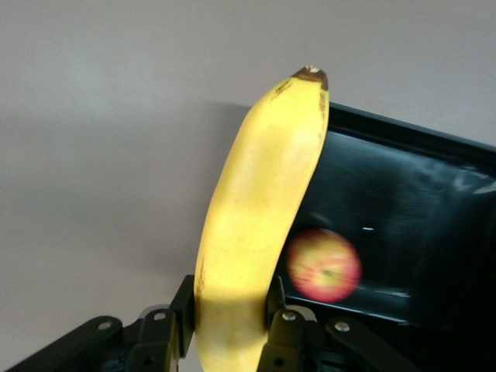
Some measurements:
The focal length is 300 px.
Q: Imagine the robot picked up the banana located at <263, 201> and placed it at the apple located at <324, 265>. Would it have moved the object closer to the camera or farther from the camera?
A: farther
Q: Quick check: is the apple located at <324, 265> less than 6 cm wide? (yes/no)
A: no
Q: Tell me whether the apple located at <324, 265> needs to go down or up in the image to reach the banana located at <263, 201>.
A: up
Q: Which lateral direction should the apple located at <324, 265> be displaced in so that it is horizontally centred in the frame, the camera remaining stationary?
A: left
